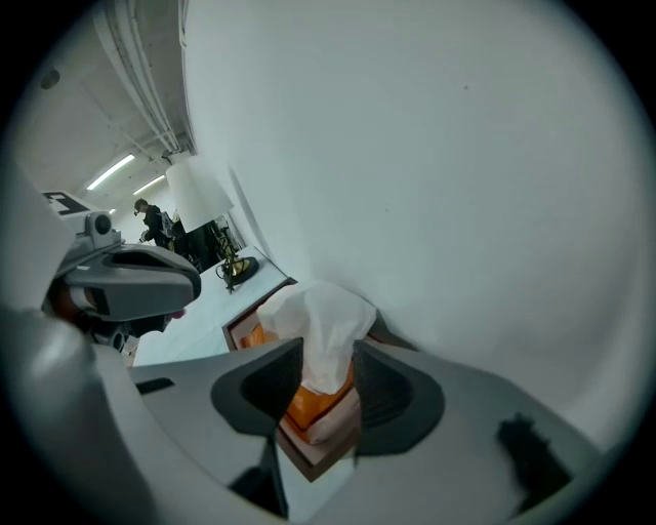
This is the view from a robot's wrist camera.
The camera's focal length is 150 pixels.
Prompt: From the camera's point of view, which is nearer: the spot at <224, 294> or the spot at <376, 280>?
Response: The spot at <376, 280>

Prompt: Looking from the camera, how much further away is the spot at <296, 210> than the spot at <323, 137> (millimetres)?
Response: Approx. 82 millimetres

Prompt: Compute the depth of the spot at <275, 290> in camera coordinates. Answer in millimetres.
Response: Approx. 225 millimetres

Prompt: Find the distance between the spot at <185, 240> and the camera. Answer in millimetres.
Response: Approx. 1363 millimetres

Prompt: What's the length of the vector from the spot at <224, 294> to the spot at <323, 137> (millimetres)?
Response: Approx. 493 millimetres

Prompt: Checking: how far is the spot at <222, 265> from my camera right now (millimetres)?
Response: Approx. 462 millimetres

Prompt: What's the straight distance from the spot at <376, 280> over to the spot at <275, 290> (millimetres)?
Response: Approx. 160 millimetres

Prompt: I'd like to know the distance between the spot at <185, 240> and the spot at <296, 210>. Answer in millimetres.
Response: Approx. 1987 millimetres

